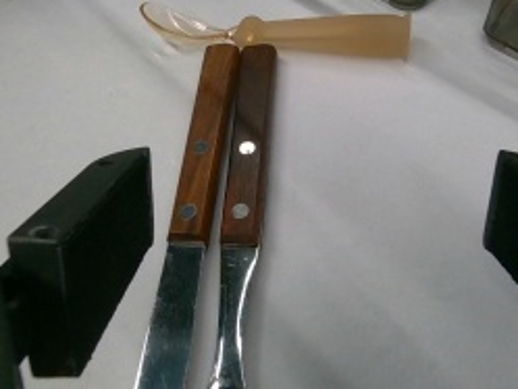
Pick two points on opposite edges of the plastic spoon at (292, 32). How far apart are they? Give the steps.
Actual size ≈ 13.1 cm
Opposite edges: (149, 26), (411, 37)
Size in pixels = sqrt((411 - 149)^2 + (37 - 26)^2) = 262 px
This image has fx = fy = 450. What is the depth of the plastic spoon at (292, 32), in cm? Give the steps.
Depth = focal length * actual size / size in pixels = 450 * 13.1 / 262 = 22.5 cm
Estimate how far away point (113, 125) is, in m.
0.194
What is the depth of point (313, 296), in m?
0.138
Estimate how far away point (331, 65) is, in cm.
20.5
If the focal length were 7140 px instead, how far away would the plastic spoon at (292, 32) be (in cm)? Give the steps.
Depth = focal length * actual size / size in pixels = 7140 * 13.1 / 262 = 357.0 cm
